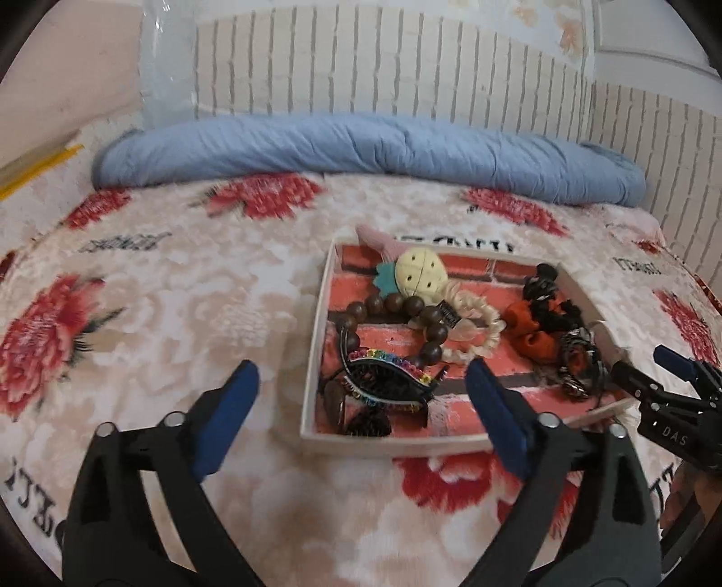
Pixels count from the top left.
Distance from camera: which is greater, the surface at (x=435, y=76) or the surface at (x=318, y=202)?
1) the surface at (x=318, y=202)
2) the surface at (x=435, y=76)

2

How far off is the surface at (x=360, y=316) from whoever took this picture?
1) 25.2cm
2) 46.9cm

1

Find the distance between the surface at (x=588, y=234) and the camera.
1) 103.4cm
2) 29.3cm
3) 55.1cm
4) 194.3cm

3

